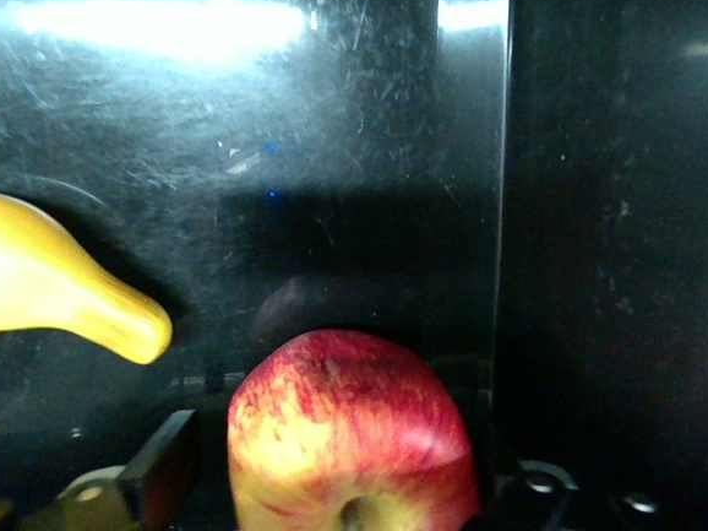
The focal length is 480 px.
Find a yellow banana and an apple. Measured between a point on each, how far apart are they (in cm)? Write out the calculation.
Yellow banana: at (32, 276), depth ~ 12.8 cm
Apple: at (348, 438), depth ~ 11.7 cm
Gap across the image ~ 9.5 cm
Depth gap = 12.8 - 11.7 = 1.1 cm
Distance = sqrt(gap across the image**2 + depth gap**2) = sqrt(9.5**2 + 1.1**2) = 9.6 cm
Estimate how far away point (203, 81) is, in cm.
14.2
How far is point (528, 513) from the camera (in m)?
0.096
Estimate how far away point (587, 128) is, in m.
0.117
